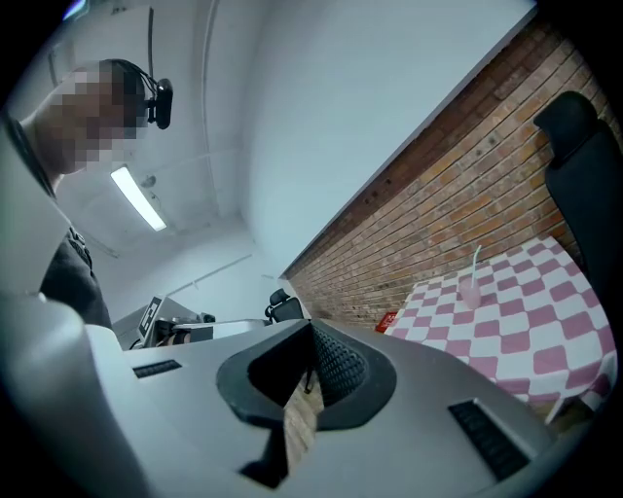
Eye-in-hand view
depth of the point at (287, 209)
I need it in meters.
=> 1.471 m
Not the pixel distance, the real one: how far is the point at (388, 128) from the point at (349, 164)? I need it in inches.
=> 11.0 in
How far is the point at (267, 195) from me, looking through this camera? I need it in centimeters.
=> 170.3 cm
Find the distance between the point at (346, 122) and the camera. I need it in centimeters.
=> 62.1 cm
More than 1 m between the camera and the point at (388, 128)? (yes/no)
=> No
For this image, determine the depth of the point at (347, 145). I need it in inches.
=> 27.1 in
